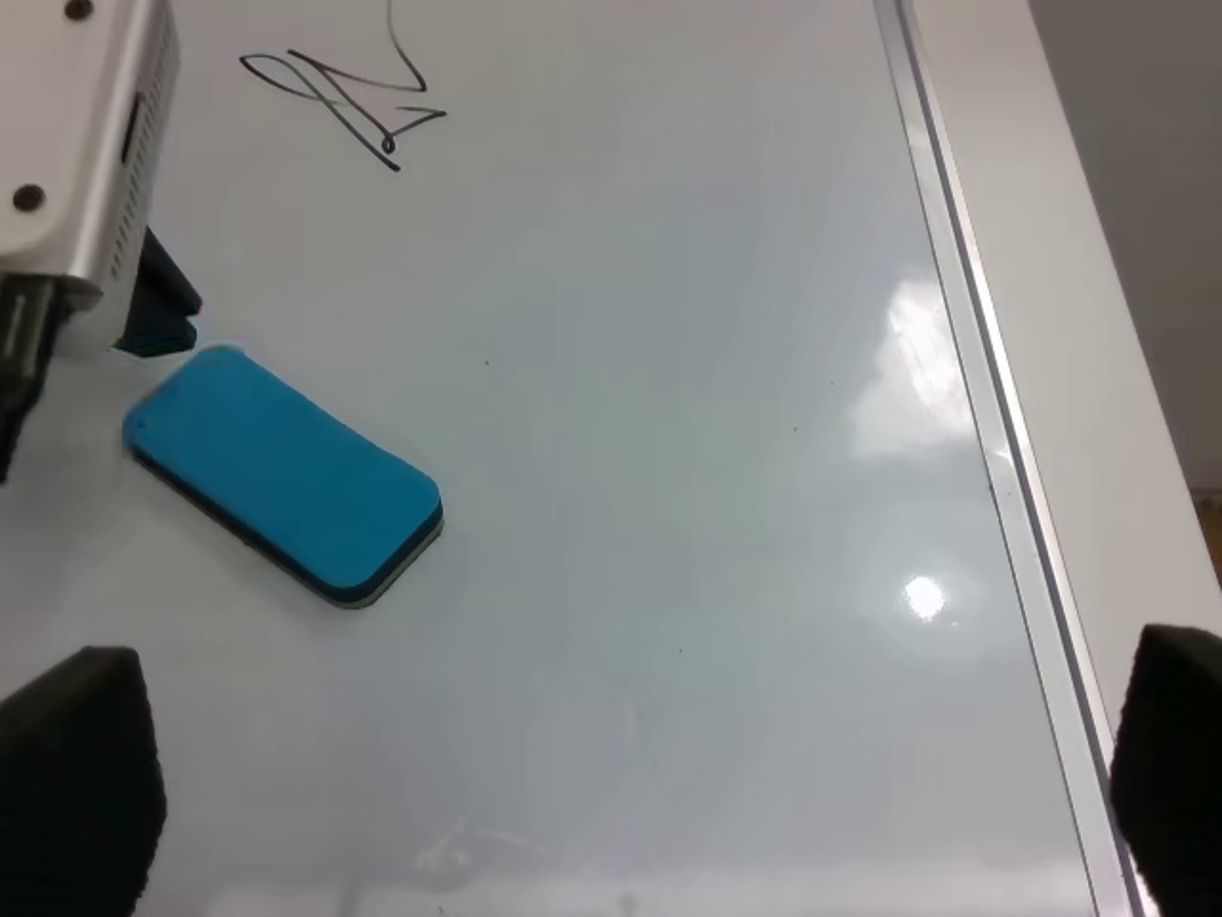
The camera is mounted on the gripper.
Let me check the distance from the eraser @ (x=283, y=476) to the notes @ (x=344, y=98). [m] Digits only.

0.223

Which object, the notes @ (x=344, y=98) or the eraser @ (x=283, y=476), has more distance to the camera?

notes

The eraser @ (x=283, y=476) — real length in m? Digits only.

0.112

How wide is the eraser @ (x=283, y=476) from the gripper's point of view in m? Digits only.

0.052

